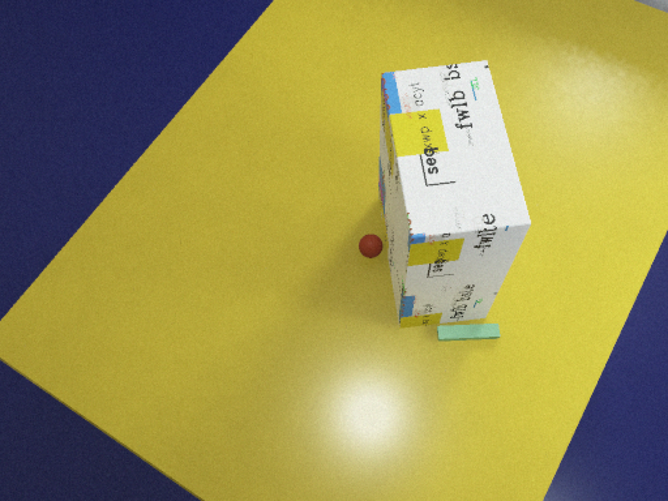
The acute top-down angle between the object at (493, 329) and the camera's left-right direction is 2°.
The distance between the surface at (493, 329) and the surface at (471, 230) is 21cm.
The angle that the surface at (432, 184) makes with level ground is 0°.
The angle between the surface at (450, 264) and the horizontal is 90°.
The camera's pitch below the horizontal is 65°.
